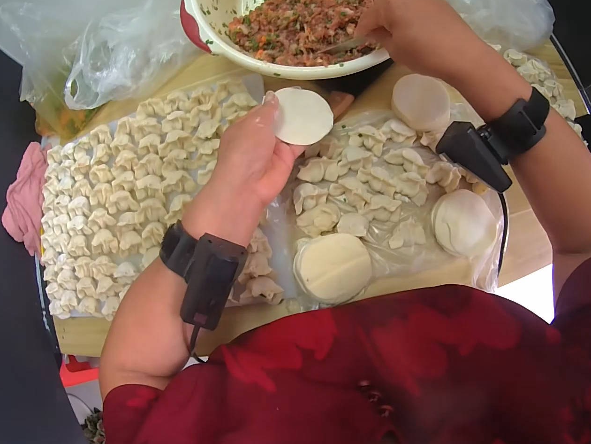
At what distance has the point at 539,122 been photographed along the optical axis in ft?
0.500

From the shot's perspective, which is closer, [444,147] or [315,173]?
[444,147]

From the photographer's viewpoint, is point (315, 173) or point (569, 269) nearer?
point (569, 269)

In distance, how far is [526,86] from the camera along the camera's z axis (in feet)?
0.510

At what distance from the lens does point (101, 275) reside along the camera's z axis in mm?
349

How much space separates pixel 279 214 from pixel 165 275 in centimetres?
14.7

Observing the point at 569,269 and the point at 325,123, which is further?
the point at 325,123

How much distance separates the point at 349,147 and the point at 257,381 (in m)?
0.273

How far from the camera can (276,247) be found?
328mm

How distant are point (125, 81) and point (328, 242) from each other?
0.403 meters

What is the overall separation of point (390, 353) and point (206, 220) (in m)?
0.180

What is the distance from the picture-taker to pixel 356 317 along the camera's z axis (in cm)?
23.6

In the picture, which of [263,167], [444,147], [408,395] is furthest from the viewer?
[263,167]

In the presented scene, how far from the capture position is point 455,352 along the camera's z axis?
0.177m

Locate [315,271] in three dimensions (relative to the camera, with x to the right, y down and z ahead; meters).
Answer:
(0.020, 0.052, 0.304)

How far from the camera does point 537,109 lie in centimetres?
15.2

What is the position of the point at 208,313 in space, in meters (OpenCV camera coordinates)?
(-0.067, 0.069, 0.208)

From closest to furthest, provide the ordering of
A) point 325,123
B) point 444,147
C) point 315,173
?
point 444,147 < point 325,123 < point 315,173

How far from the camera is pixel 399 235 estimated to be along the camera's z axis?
32.2cm

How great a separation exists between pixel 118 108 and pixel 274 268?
1.292ft

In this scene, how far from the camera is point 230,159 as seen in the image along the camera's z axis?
23.7cm

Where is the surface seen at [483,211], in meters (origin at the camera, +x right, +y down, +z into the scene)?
(0.229, -0.012, 0.300)

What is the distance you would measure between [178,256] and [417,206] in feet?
0.906
